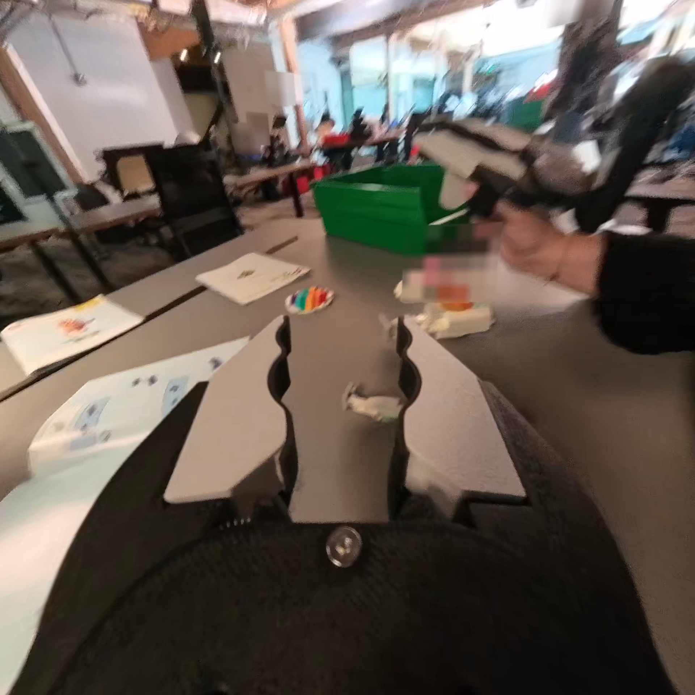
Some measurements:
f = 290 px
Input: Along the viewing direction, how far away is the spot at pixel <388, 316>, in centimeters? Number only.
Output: 34.4
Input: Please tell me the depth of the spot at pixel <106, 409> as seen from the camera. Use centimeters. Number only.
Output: 24.9
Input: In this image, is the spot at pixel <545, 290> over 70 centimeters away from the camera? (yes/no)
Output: no
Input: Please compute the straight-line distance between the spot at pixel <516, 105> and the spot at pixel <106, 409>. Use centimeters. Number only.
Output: 426.8
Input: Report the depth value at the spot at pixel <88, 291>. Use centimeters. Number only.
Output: 277.9
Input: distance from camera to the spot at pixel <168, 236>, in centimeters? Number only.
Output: 192.9
